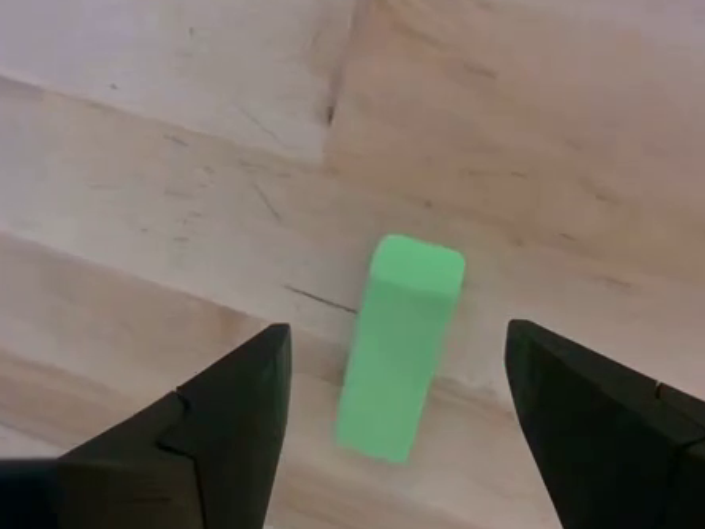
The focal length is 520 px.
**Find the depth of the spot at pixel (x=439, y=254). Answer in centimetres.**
~12.2 cm.

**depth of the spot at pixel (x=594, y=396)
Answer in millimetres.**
~74 mm.

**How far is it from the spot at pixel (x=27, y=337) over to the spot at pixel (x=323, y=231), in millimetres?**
~112 mm.

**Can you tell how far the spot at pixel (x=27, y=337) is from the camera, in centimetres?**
~17.0 cm.

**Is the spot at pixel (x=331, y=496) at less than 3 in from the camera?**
No.

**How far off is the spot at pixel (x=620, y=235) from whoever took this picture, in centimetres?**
~11.4 cm.

